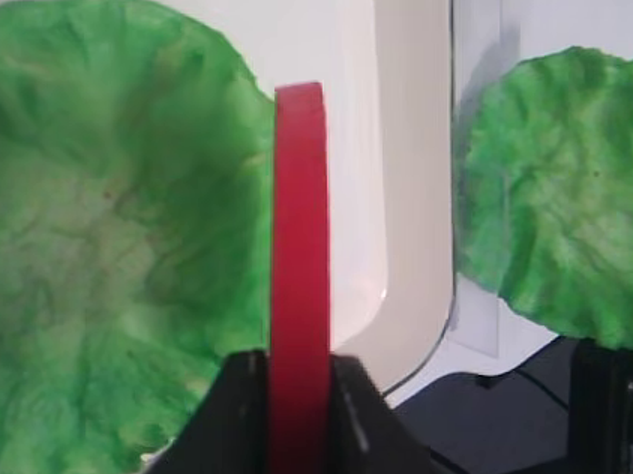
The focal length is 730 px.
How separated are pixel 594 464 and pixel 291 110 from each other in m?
0.417

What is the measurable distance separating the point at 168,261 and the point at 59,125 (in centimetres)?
4.6

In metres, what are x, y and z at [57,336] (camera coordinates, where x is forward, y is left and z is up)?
(0.174, 0.062, -0.024)

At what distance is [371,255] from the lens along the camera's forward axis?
0.911ft

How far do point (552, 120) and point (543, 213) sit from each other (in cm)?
3.8

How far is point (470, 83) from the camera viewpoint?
27.7 centimetres

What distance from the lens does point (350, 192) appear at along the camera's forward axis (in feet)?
0.859

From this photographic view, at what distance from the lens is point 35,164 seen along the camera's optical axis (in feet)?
0.521

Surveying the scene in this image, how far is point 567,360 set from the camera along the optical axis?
1.472 ft

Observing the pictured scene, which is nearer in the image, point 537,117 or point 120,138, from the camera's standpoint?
point 120,138

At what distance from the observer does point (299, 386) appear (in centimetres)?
9.9

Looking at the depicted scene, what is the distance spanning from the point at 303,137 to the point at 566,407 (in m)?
0.407

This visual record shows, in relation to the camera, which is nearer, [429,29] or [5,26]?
[5,26]

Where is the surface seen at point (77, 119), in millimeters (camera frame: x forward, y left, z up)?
(162, 54, 26)

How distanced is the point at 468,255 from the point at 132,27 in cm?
17.4

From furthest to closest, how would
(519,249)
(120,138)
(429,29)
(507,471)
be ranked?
(507,471)
(519,249)
(429,29)
(120,138)

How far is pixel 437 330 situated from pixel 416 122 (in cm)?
7.8

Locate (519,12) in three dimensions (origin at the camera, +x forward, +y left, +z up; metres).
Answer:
(0.301, -0.083, 0.091)

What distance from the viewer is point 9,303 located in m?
0.164

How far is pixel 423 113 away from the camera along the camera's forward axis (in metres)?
0.252

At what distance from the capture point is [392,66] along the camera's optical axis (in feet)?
0.821

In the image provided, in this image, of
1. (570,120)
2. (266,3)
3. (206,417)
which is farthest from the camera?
(570,120)

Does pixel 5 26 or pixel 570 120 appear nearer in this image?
pixel 5 26
